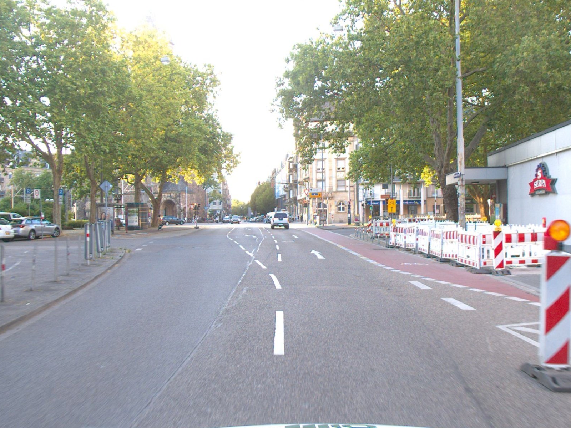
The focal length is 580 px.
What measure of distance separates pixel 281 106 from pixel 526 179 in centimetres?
1841

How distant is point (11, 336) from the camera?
25.4 feet

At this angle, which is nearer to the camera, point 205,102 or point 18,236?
point 18,236

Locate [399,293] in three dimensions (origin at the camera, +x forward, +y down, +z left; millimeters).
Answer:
(11891, 1576, -2365)

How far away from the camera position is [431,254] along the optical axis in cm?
2224

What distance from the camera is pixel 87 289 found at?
41.2 feet

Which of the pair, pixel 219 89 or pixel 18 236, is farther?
pixel 219 89

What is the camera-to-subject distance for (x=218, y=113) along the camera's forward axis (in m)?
76.9

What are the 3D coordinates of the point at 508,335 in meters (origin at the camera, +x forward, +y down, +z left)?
(7.57, 1.54, -2.95)

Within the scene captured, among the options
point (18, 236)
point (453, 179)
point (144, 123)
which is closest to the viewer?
point (453, 179)

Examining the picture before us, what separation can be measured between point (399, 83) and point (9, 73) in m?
22.3

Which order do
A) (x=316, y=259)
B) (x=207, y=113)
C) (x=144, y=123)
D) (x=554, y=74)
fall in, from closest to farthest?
(x=316, y=259) → (x=554, y=74) → (x=144, y=123) → (x=207, y=113)

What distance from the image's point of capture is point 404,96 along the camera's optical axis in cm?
2560

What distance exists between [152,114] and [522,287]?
4092 centimetres

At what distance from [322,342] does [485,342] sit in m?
2.06

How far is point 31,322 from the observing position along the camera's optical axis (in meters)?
8.61

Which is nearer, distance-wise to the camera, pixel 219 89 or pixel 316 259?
pixel 316 259

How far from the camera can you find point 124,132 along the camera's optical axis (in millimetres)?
50358

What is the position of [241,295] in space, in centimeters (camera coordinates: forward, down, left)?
(1121, 152, 85)

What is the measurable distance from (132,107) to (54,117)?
15.6m

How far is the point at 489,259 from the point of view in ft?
53.5

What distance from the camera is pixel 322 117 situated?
1424 inches

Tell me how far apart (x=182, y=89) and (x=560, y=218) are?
47.8m
